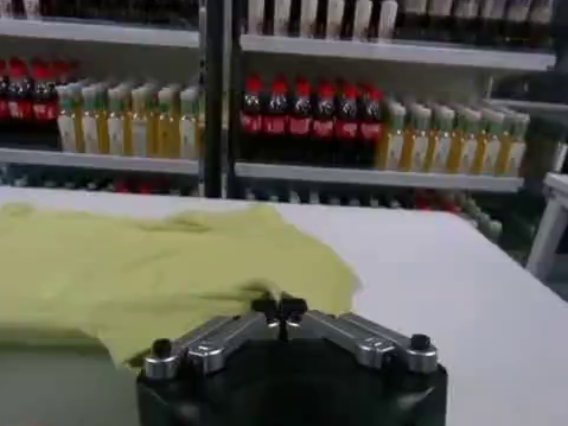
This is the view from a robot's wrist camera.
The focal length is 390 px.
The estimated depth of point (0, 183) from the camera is 1244 millimetres.
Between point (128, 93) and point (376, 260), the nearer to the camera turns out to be point (376, 260).
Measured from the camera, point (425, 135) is 1187 millimetres away.
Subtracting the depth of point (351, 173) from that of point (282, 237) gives -614 millimetres.
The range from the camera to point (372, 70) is 1412 millimetres.
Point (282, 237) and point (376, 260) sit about 136 millimetres from each other.
